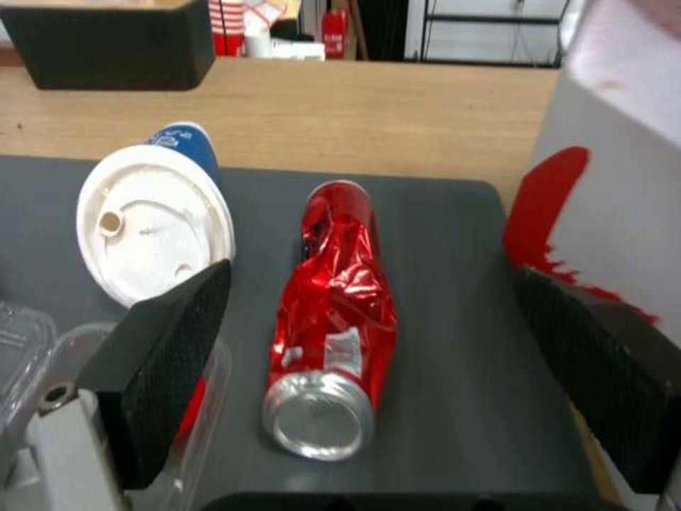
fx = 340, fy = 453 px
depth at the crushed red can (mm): 186
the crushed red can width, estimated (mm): 70
